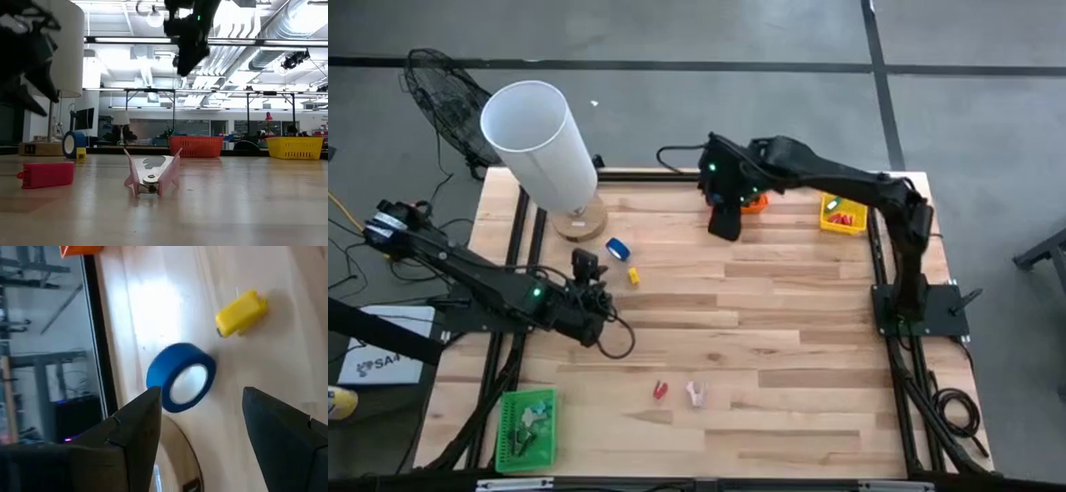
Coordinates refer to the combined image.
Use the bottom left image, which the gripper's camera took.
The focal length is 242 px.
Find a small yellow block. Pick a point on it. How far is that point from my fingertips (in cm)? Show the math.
Where the fingertips would meet: at (203, 402), depth ≈ 11.0 cm
Small yellow block: at (241, 313), depth ≈ 18.1 cm
Ahead = object depth - fingertip depth = 18.1 - 11.0 = 7.1 cm
Right of the fingertips ≈ 3.5 cm
Down from the fingertips ≈ -5.4 cm
Straight-line distance = √(ahead² + right² + down²) = √(7.1² + 3.5² + (-5.4)²) = 9.6 cm
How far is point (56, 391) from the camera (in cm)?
279.0
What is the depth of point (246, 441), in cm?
21.2
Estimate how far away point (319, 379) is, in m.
0.161
